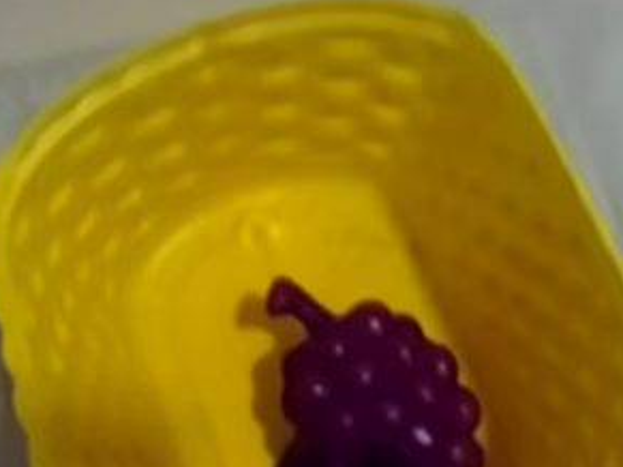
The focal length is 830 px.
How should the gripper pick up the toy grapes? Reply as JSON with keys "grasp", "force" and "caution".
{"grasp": "close around the main body rather than the thin stem", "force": "light to moderate", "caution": "surface looks glossy and bumpy, so check for slip before lifting, and keep the fingers clear of the container walls"}
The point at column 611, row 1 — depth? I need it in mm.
431 millimeters
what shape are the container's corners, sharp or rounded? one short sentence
The far left corner is broadly rounded, not sharp.
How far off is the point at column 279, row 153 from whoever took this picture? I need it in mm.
359 millimeters
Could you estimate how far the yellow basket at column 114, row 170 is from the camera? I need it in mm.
316 millimeters
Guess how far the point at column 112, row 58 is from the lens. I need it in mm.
425 millimeters
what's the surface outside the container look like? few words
plain, light grey
